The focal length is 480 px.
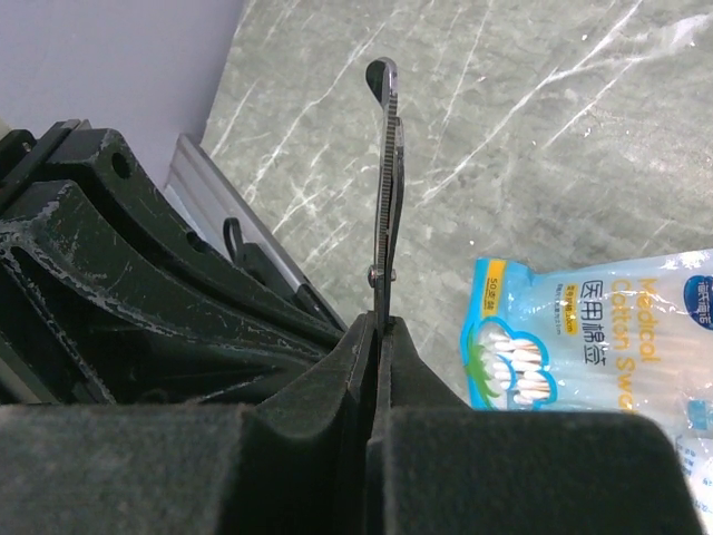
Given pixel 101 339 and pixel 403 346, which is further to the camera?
pixel 101 339

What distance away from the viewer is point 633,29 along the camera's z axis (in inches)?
8.73

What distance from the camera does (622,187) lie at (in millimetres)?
227

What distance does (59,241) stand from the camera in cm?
11.4

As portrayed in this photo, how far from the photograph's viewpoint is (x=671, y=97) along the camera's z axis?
210 mm

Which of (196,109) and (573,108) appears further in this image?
(196,109)

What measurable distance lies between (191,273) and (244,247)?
315 millimetres

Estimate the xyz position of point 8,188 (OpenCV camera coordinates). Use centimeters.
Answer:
(-8.0, -1.8, 11.9)

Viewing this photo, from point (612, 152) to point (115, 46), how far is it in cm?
46.2

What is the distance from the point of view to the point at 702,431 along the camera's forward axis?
193mm

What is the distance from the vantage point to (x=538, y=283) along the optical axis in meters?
0.245

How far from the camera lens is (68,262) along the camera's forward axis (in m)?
0.115

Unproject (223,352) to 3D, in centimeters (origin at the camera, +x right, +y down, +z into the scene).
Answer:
(-4.1, 2.6, 15.3)

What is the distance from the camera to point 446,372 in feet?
1.009

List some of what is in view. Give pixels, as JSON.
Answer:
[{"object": "scissors", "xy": [384, 167]}]

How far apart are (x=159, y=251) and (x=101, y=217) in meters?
0.020

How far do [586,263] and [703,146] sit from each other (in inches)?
2.93

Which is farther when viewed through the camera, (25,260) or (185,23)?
(185,23)
